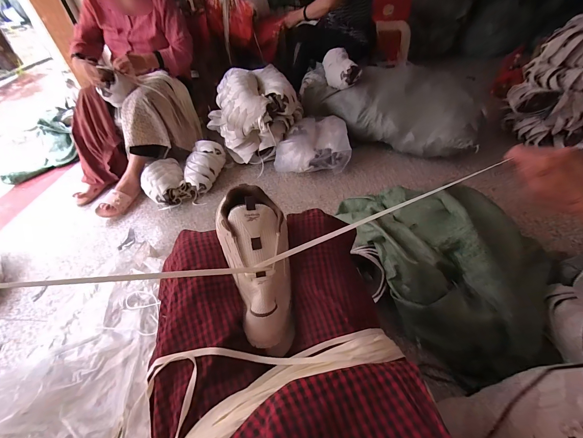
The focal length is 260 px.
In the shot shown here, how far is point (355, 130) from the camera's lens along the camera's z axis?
1347mm

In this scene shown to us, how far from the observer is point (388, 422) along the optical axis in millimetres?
255

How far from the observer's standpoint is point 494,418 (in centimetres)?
48.5

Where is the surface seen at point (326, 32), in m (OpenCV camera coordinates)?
(0.219, -1.172, 1.660)

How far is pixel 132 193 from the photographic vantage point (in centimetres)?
119.7

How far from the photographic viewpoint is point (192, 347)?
0.371 m

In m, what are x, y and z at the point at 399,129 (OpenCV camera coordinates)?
(0.524, -0.434, 1.280)

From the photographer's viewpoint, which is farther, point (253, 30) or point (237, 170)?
point (253, 30)

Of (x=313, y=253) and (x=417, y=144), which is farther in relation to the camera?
(x=417, y=144)

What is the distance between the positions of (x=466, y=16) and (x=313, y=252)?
8.514 ft

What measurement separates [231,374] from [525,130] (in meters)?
1.648

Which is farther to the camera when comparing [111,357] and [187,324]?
[111,357]

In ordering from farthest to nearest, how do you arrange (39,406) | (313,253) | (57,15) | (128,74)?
(57,15), (128,74), (39,406), (313,253)

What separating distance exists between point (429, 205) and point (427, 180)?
1.372 feet

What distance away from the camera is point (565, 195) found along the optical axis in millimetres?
352

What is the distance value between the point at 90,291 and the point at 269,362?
804 millimetres

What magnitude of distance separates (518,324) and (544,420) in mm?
196

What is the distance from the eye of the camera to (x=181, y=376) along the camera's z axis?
0.360m

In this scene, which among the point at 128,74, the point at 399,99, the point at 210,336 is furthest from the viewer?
the point at 399,99

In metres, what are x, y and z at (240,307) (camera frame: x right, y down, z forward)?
(-0.082, 0.142, 0.423)

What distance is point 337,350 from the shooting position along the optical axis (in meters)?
0.374

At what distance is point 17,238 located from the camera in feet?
3.485

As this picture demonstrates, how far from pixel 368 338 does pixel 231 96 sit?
1157 mm
